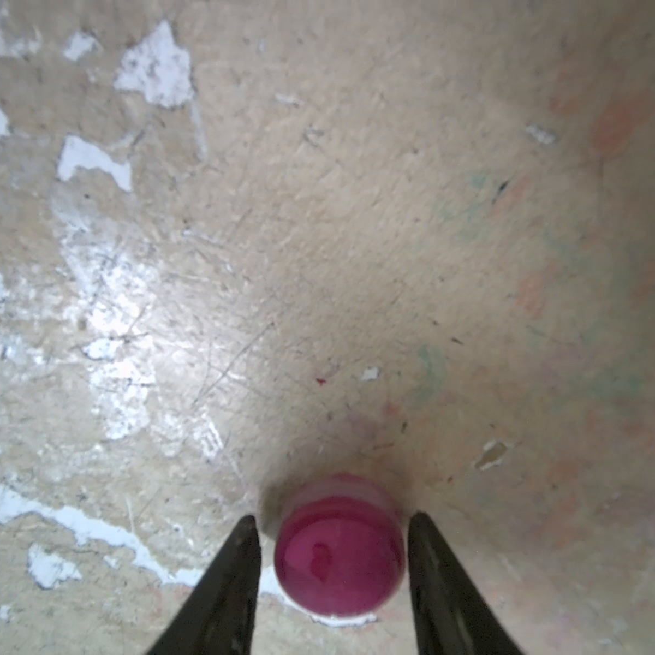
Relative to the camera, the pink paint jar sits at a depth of 9 centimeters.
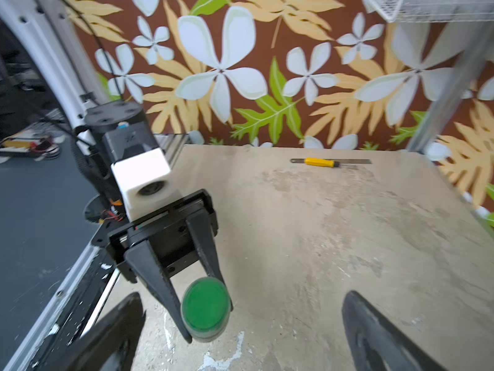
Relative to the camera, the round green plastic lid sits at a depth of 14 centimeters.
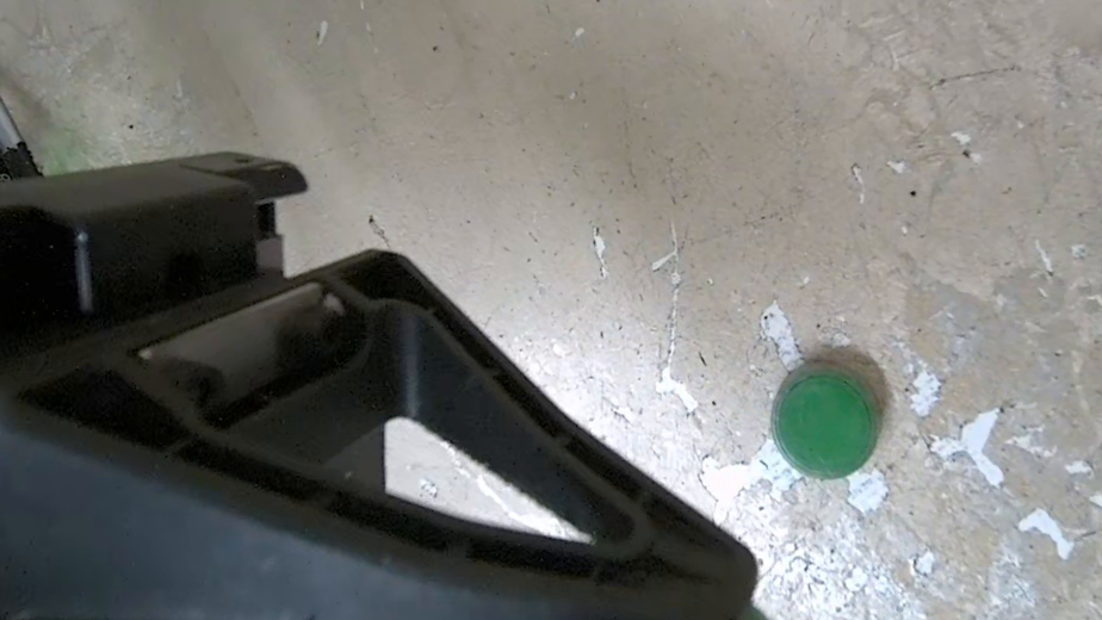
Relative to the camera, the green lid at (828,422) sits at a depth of 25 centimeters.
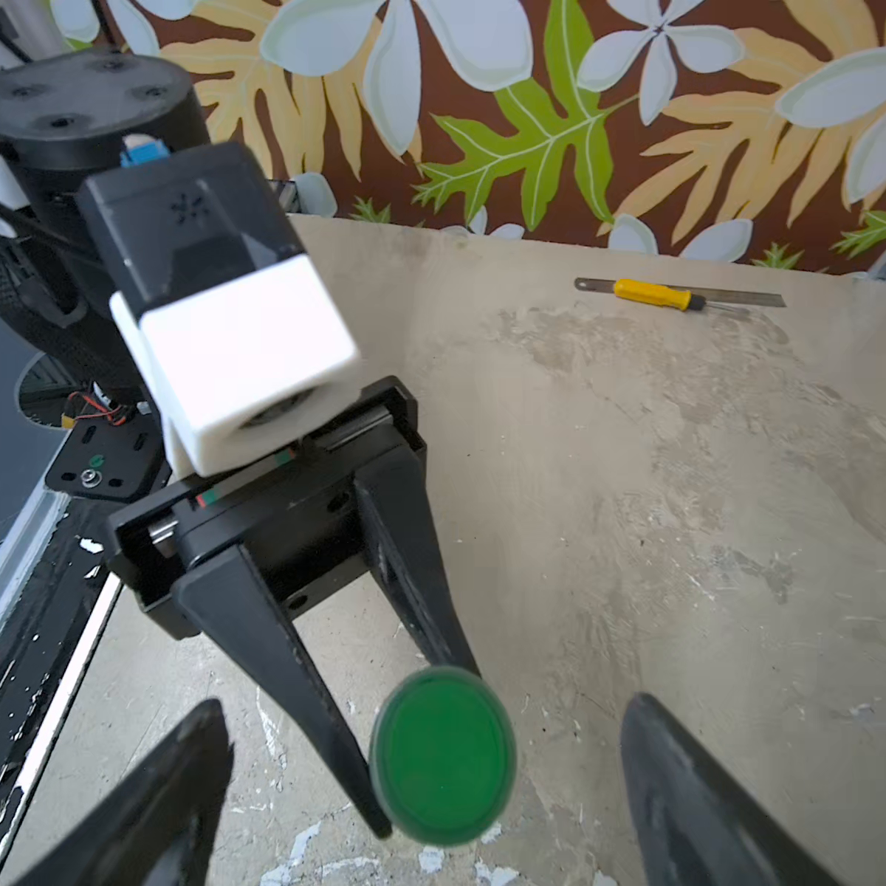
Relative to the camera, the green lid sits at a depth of 11 centimeters.
